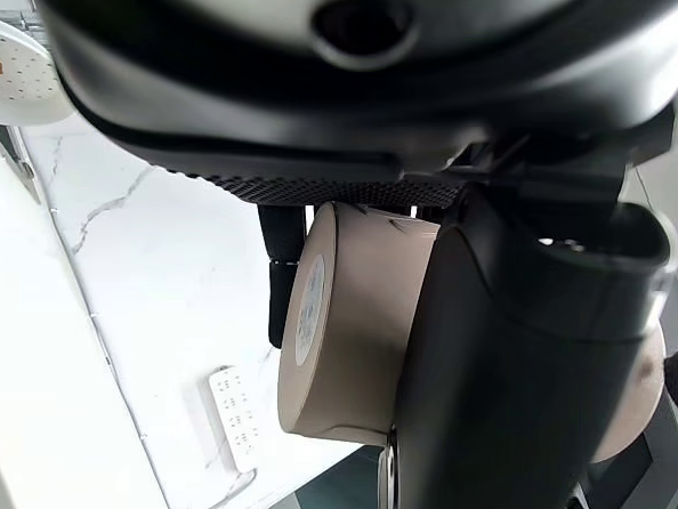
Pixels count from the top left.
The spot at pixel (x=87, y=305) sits 65 cm from the camera.
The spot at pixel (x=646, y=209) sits 6 cm from the camera.
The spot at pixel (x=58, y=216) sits 68 cm from the camera.
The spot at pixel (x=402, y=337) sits 8 cm from the camera.
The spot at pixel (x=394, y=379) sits 8 cm from the camera.
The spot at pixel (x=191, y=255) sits 76 cm from the camera.
